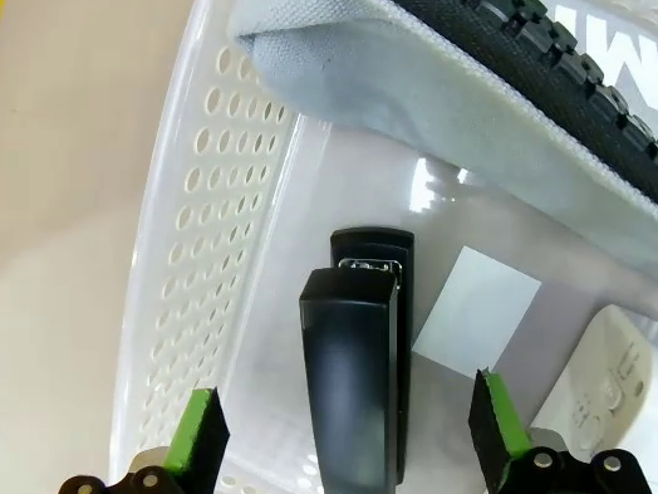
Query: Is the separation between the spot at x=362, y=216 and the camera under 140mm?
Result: No
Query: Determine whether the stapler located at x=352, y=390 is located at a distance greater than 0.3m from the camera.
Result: No
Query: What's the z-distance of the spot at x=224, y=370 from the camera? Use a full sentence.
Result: Looking through the camera, the spot at x=224, y=370 is about 21.1cm away.
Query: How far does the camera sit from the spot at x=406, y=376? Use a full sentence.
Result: From where the picture was taken, the spot at x=406, y=376 is about 18.2cm away.
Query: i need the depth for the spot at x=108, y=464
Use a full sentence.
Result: The spot at x=108, y=464 appears at a camera distance of 25.9cm.
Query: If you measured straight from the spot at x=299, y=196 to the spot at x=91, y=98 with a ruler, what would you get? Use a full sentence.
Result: The spot at x=299, y=196 and the spot at x=91, y=98 sit about 12.4cm from each other.
